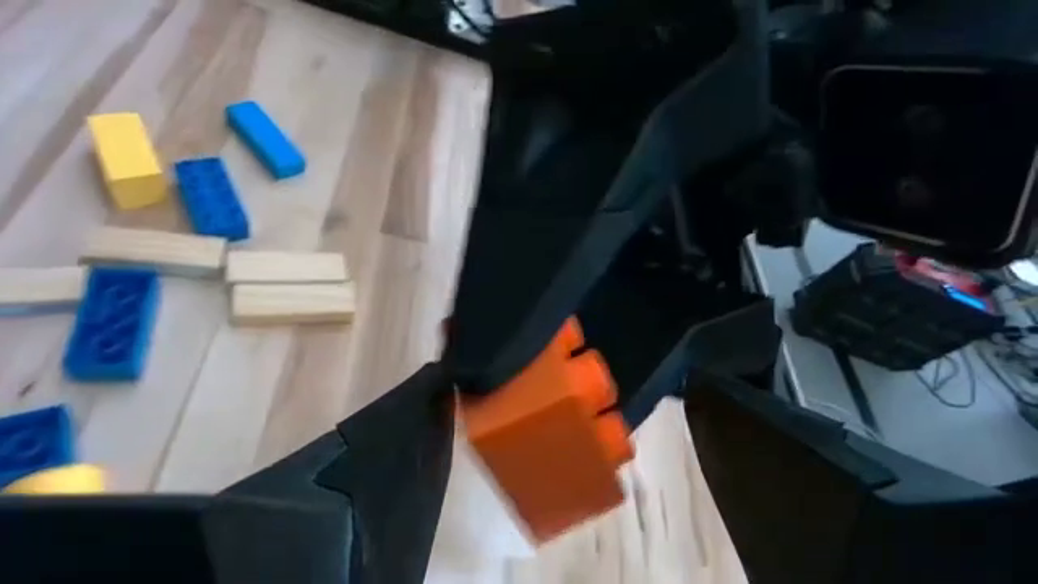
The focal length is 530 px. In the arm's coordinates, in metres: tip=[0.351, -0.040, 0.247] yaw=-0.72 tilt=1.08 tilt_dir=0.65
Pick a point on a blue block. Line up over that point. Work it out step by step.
Blue block: at (276, 151)
Spot straight below the gripper: below the image
Offset right in the image ≈ -0.141 m
Offset up in the image ≈ 0.294 m
Image right, in the arm's axes = (cos(yaw), sin(yaw)) = (cos(-0.72), sin(-0.72)) = (0.752, -0.659)
Image up, in the arm's axes = (-sin(yaw), cos(yaw)) = (0.659, 0.752)
Move = offset right × image right + offset up × image up = -0.141 × (0.752, -0.659) + 0.294 × (0.659, 0.752) = (0.088, 0.314) m
Target = tip + move = (0.351, -0.040) + (0.088, 0.314) = (0.439, 0.274) m
Length of the move = √(0.088² + 0.314²) = 0.326 m
Lined up before the move (within 0.02 m)? 0.326 ≥ 0.02, so no
